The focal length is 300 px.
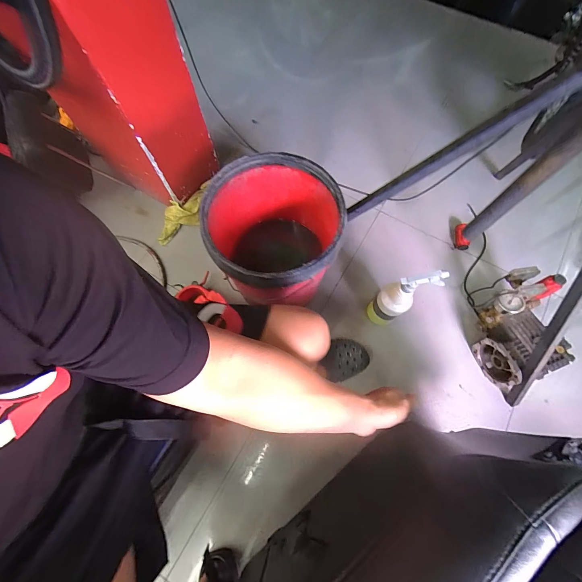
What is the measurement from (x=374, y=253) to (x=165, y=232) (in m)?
0.737

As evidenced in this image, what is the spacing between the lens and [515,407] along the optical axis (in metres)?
0.849

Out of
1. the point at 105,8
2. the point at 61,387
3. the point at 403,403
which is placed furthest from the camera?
the point at 105,8

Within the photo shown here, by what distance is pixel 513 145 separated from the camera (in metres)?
0.944

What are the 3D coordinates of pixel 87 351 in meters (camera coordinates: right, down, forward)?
(-0.142, 0.042, 0.208)

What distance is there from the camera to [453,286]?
0.968 meters

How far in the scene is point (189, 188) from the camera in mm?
1007

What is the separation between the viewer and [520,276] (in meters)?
0.839

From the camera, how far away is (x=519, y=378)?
75.2 cm

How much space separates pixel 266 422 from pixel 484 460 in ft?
0.993

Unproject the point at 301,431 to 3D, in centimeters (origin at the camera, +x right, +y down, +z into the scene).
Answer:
(1.4, 18.2, 38.7)

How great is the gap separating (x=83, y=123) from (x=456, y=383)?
1288mm

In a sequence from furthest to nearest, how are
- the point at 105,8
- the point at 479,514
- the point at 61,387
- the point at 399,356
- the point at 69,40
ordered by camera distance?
the point at 399,356, the point at 105,8, the point at 69,40, the point at 479,514, the point at 61,387

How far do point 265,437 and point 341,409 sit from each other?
0.501 meters

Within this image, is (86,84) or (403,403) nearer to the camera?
(403,403)

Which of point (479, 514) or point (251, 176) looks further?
point (251, 176)

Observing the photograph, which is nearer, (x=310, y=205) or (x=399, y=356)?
(x=310, y=205)

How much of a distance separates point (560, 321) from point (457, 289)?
0.340 metres

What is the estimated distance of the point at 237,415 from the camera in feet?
1.094

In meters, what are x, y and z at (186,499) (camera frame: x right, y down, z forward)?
(-0.269, 0.538, 0.770)

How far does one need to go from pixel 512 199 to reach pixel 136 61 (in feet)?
3.081

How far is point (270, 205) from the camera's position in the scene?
845 millimetres

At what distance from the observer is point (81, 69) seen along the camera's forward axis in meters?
0.605
